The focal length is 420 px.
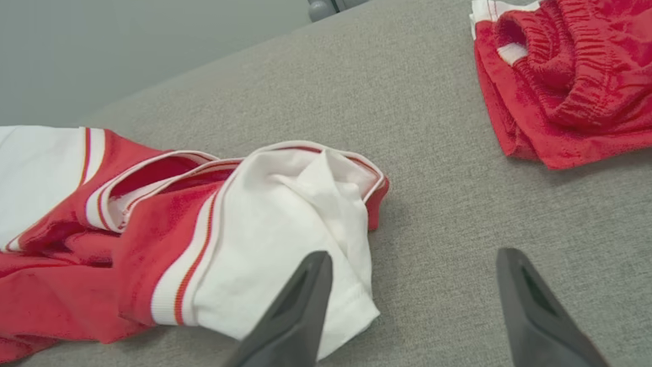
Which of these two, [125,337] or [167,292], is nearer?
[167,292]

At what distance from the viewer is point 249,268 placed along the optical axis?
7.30 inches

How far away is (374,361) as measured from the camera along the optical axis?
189 mm

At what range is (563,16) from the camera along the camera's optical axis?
225 mm

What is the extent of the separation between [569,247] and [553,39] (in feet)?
0.413

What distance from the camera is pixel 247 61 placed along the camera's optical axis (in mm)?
445

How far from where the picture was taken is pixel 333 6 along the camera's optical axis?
0.796m

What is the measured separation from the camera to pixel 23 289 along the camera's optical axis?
0.887ft

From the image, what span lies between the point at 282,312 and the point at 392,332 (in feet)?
0.402

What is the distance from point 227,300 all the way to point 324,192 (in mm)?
63

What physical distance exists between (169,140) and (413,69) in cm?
21.5

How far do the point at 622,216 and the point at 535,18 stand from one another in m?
0.132

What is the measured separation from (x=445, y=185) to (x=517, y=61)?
94 mm

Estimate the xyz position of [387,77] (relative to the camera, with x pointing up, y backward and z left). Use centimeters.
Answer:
(7.8, -31.4, -4.6)

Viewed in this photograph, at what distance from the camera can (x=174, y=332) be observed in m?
0.249

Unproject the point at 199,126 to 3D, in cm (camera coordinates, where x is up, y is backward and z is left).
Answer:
(4.6, -37.8, 10.4)

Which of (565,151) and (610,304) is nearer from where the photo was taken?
(610,304)

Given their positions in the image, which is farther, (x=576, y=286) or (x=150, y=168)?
(x=150, y=168)

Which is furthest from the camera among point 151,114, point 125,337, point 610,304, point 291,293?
point 151,114

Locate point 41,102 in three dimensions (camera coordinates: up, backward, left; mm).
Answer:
(162, -961, 576)

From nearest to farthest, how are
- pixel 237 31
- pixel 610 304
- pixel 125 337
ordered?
pixel 610 304, pixel 125 337, pixel 237 31

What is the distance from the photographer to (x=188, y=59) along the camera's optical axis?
0.879 m

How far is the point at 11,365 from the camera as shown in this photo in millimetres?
295
